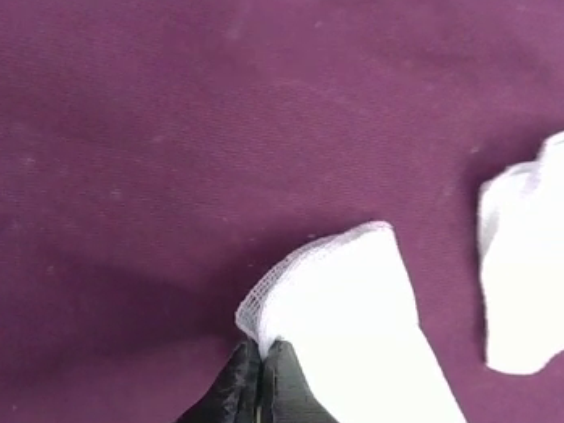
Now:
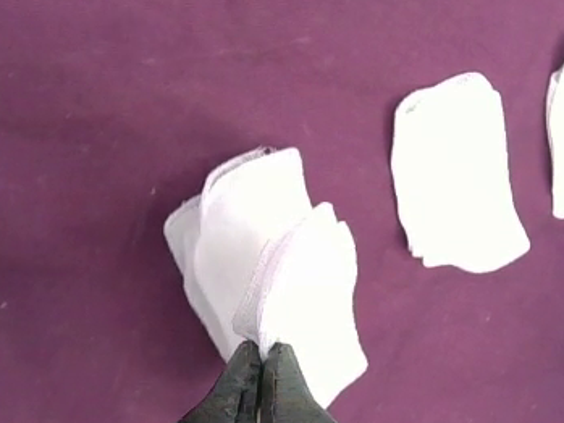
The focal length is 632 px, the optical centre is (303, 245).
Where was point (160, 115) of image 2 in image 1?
[507, 70]
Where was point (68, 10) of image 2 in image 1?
out of view
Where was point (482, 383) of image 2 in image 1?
out of view
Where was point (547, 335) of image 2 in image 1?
out of view
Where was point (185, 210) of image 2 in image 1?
[510, 175]
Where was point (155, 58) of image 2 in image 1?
[521, 8]
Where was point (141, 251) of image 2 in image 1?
[446, 211]
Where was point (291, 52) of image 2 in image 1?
out of view
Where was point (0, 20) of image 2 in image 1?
out of view
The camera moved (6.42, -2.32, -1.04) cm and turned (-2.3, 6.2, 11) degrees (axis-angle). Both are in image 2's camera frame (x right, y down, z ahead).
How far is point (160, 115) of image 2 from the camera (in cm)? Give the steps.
Match in image 1: (507, 70)
Lens distortion: small
Without the rotation = (507, 70) rotated by (2.3, -6.2, -11) degrees = (398, 18)
Shift in x = 398 - 160 = 238 px
Pixels from centre = 398 - 303 = 95 px
Depth = (focal length · move right - pixels from centre · move ahead) / shift = (632 · 6.42 - 95 · (-1.04)) / 238 = (4057.44 - (-98.8)) / 238 = 4156.24 / 238 = 17.5 cm
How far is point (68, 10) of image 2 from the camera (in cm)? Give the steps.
Match in image 1: out of view, so can't triangulate
Depth ≈ 15.4 cm
